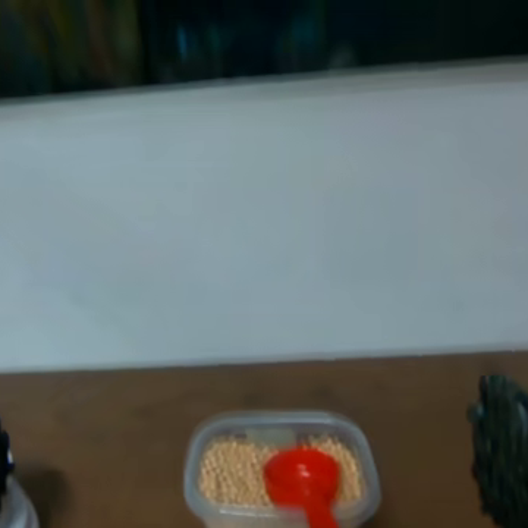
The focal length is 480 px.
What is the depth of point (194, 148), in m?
0.600
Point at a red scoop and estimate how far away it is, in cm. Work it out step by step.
Location: (299, 471)
Edges: (266, 487), (338, 487)
Size in the image = 338 - 266 = 72 px
Actual size: about 6.0 cm
Distance from the camera = focal length * actual size / size in the image = 480 * 6.0 / 72 = 40.0 cm
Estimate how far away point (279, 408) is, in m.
0.589
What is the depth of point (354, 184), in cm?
61.2
